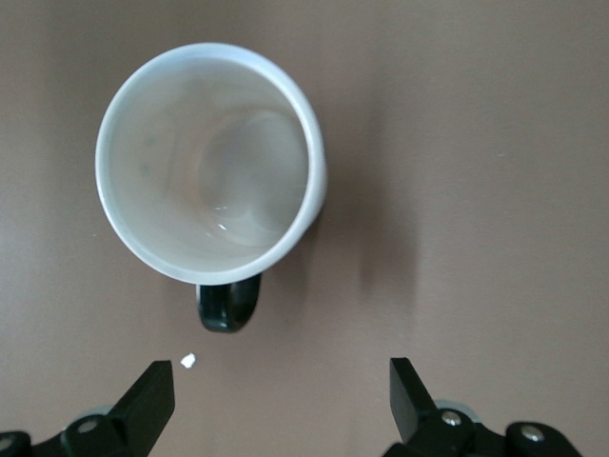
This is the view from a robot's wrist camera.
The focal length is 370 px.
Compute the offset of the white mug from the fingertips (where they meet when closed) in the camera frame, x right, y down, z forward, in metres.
[-0.050, -0.103, 0.069]
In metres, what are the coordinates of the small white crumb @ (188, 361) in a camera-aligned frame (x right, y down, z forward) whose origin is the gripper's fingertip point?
[-0.067, 0.027, 0.079]
